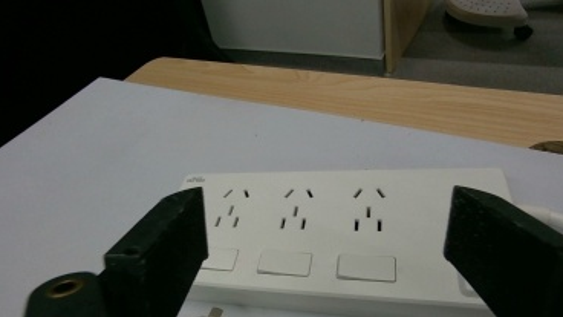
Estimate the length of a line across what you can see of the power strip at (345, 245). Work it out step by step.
Actual size ≈ 8.6 cm
Opposite edges: (345, 172), (345, 313)
Apparent size = 313 − 172 = 141 px
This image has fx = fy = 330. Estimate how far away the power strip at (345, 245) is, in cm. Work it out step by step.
Depth = focal length × actual size ÷ apparent size = 330 × 8.6 ÷ 141 = 20.1 cm
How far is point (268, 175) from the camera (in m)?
0.231
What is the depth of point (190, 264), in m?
0.086
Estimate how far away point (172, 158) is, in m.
0.311
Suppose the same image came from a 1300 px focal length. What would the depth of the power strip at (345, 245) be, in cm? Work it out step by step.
Depth = focal length × actual size ÷ apparent size = 1300 × 8.6 ÷ 141 = 79.3 cm
